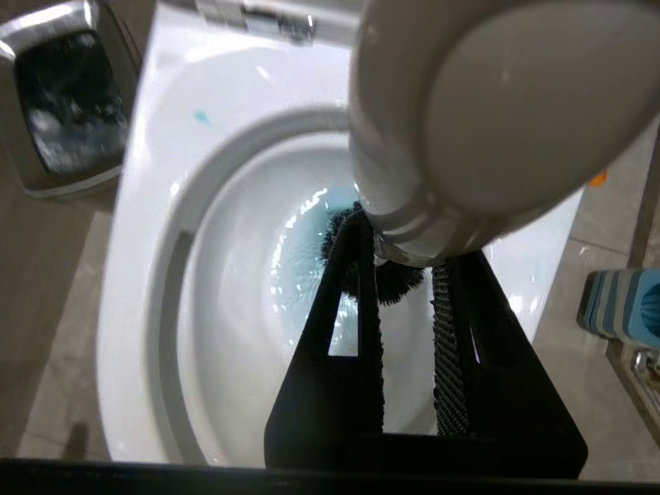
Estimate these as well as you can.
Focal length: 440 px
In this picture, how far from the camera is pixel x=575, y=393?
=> 28.6 in
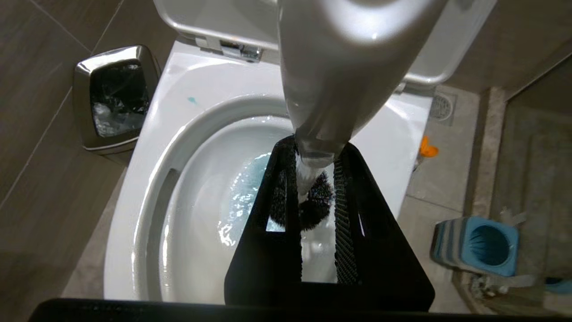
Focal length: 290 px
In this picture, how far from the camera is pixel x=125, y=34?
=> 28.3 in
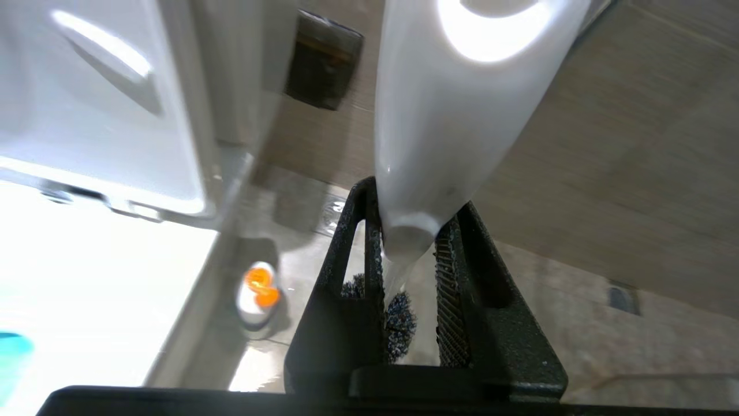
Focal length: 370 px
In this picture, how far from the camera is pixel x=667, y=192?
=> 24.3 in
